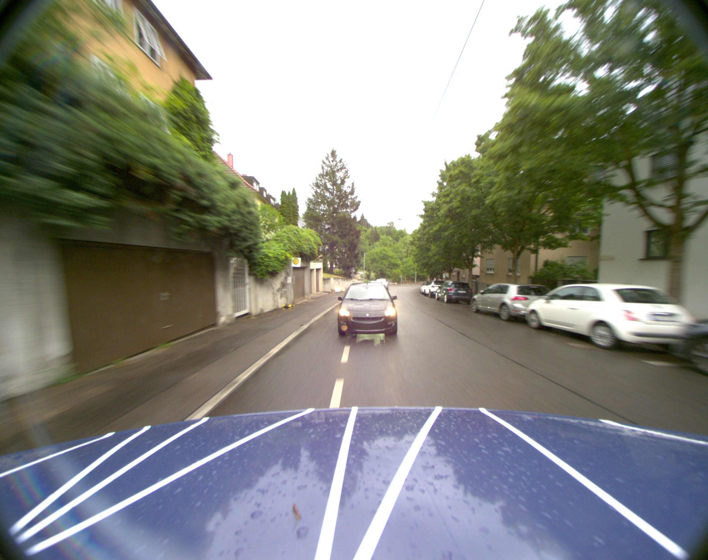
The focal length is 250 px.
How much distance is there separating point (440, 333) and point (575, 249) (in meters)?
17.2

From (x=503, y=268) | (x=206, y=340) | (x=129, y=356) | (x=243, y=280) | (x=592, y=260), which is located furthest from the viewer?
(x=503, y=268)

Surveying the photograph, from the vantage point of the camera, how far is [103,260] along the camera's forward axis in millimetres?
4164

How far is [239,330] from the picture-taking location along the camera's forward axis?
7.73m

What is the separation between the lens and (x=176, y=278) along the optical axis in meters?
5.79

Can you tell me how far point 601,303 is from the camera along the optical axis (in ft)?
18.9

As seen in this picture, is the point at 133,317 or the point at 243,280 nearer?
the point at 133,317

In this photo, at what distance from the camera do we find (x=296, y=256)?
1480cm

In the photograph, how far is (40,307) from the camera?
332cm

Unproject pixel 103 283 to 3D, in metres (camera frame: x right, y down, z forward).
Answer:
(-4.25, 0.02, 4.20)

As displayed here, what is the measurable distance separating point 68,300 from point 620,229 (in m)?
18.0

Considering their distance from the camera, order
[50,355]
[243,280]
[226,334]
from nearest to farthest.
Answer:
[50,355] → [226,334] → [243,280]

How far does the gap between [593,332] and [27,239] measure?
33.7ft

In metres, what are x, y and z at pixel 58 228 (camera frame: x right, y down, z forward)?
(-3.71, -0.67, 3.11)

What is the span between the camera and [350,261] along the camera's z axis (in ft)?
134

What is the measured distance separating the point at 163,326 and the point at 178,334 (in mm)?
493

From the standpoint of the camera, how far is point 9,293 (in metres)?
3.03

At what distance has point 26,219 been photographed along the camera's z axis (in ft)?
8.79

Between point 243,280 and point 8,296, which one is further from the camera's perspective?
point 243,280

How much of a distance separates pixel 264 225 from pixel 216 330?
1160cm

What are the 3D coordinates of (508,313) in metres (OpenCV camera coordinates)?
(5.63, 1.13, 9.15)

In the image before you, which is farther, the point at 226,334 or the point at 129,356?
the point at 226,334

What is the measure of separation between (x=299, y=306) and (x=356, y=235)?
27.3 metres
